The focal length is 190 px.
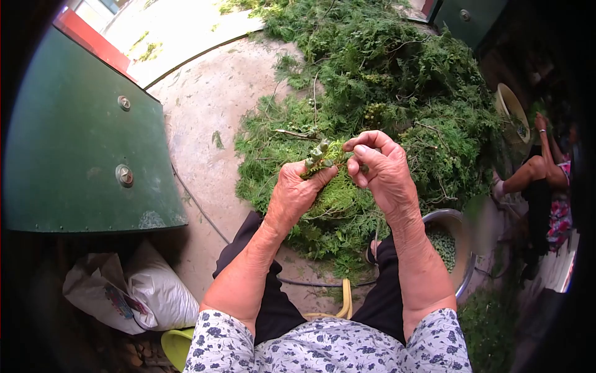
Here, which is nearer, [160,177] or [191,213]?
[160,177]

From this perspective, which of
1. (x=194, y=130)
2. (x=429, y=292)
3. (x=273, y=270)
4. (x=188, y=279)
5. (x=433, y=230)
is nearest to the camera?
(x=429, y=292)

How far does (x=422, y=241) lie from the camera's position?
0.700 feet

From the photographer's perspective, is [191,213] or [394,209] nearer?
[394,209]

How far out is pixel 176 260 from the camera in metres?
0.793

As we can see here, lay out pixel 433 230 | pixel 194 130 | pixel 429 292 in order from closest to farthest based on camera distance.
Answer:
pixel 429 292 < pixel 433 230 < pixel 194 130

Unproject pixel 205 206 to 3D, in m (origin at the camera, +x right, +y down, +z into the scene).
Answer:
(-0.405, 0.097, 0.802)

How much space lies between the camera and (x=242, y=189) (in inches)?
30.06

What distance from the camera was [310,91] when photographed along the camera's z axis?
77.1 centimetres

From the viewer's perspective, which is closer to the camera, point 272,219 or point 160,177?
point 272,219

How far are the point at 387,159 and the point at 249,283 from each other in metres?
0.253

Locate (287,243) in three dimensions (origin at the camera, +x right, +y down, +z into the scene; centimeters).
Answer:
(-2.6, 22.3, 71.5)

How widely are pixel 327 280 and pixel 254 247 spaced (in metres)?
0.577

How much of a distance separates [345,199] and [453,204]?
46.9 centimetres

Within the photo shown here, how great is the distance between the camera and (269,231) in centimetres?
25.3

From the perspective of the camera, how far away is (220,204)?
79.1cm

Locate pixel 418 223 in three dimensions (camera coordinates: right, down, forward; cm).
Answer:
(16.7, 5.0, 21.3)

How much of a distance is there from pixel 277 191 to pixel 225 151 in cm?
65.6

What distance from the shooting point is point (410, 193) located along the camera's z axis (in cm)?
20.9

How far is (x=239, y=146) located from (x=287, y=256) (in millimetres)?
507

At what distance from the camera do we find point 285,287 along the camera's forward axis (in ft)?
2.364

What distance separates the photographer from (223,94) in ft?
2.795

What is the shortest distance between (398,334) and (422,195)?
513 mm
